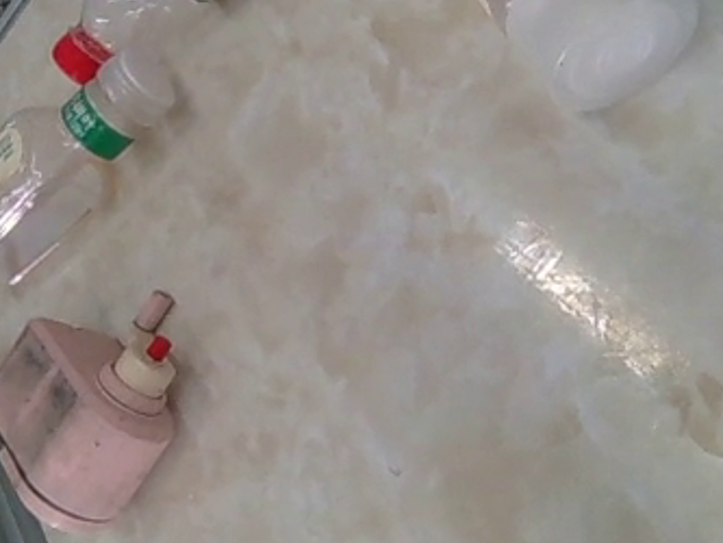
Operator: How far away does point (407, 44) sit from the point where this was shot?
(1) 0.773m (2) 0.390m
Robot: 2
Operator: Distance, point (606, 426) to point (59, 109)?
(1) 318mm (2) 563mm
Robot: 1
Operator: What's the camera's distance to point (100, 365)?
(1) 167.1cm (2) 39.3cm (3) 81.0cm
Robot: 2
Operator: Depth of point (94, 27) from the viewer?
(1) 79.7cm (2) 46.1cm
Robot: 2
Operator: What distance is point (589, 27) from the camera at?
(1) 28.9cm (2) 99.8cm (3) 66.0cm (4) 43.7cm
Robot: 1
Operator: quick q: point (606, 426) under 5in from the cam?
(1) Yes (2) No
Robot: 2
